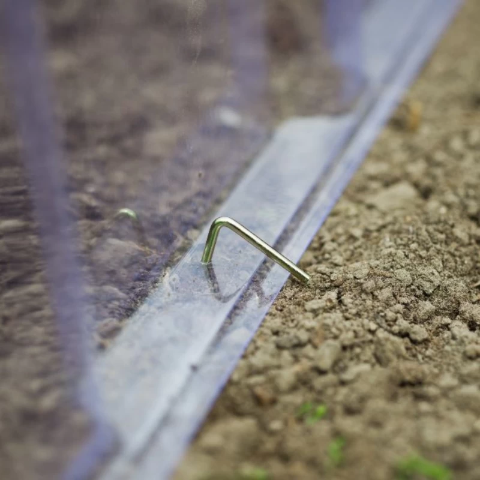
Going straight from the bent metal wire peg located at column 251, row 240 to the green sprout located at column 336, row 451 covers 4 inches.
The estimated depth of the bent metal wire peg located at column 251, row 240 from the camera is 16 inches.
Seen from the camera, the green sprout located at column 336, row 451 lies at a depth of 13 inches.
